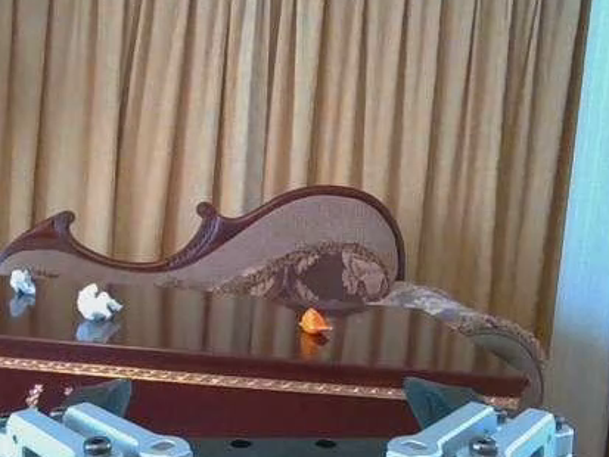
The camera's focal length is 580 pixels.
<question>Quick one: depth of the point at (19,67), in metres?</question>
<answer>approximately 2.694 m</answer>
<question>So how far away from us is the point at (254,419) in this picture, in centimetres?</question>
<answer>approximately 71.4 cm</answer>
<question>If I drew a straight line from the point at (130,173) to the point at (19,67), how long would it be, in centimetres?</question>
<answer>approximately 73.5 cm</answer>
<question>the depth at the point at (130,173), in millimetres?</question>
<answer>approximately 2803 mm</answer>
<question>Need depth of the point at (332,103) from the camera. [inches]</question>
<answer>approximately 114.6 in</answer>
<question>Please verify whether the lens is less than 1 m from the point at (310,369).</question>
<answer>yep</answer>
